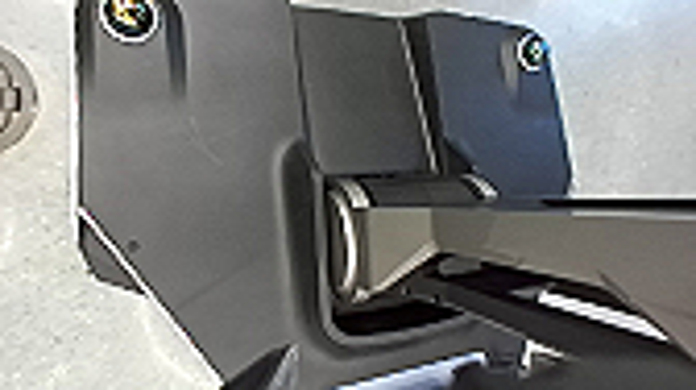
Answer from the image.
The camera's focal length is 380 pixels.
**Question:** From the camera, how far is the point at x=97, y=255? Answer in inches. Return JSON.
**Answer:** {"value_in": 14.1}

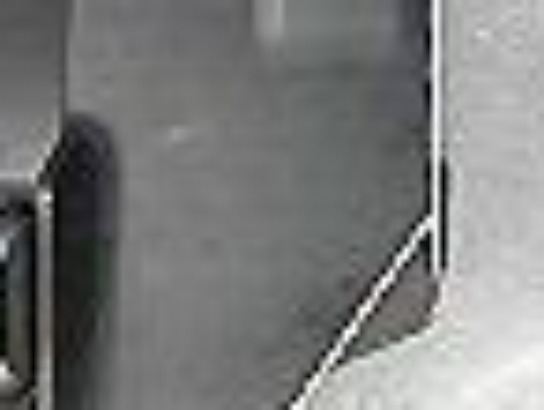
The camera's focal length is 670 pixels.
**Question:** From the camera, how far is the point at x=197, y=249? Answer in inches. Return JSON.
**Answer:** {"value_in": 16.0}

